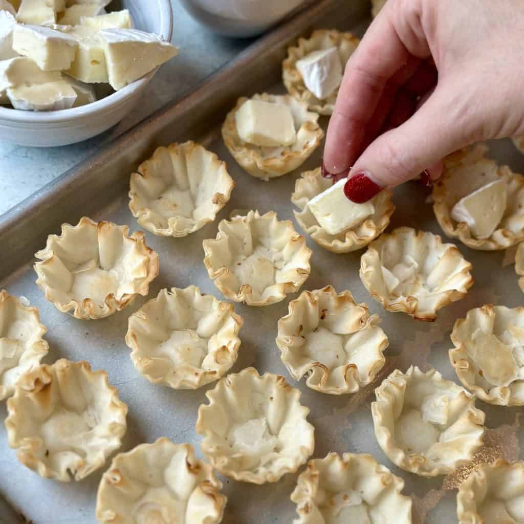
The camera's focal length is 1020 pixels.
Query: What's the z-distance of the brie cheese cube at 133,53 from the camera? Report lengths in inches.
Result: 15.3 inches
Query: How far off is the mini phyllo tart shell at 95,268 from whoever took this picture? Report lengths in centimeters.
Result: 41.1 centimeters
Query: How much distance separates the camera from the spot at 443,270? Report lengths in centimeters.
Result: 41.8 centimeters
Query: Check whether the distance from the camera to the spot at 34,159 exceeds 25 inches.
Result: nope
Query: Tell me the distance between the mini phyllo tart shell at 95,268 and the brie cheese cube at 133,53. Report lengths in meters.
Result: 0.087 meters
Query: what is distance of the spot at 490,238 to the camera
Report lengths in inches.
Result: 16.9 inches
